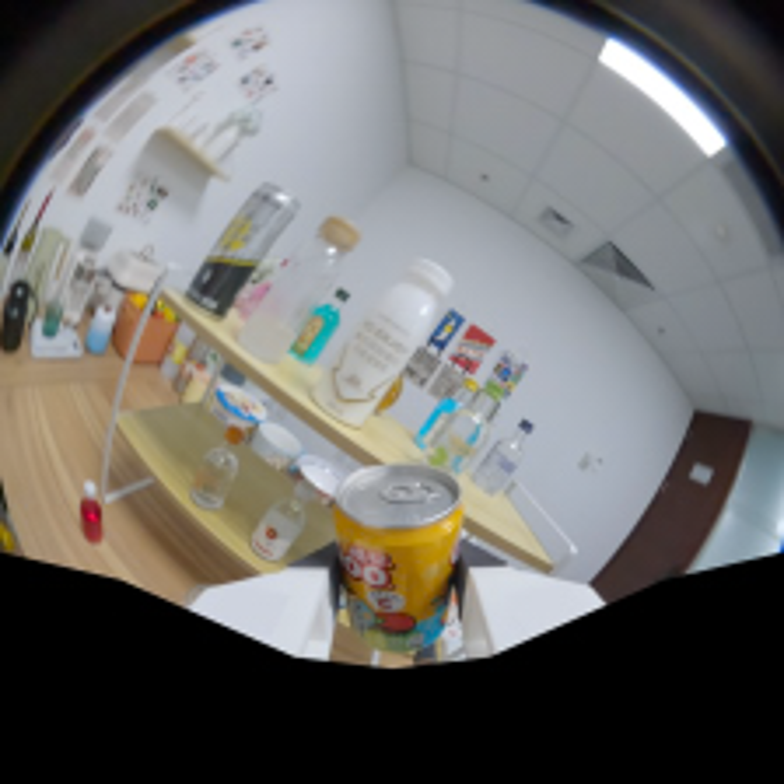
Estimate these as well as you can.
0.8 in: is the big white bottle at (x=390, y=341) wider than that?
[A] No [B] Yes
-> [B]
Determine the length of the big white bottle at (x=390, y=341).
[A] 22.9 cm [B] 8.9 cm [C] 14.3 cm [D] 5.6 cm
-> [C]
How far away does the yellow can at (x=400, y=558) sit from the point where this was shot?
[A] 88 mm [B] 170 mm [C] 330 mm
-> [A]
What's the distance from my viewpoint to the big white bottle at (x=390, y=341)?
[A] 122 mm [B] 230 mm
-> [B]
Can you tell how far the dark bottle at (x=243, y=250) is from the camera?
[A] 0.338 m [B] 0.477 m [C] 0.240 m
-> [C]
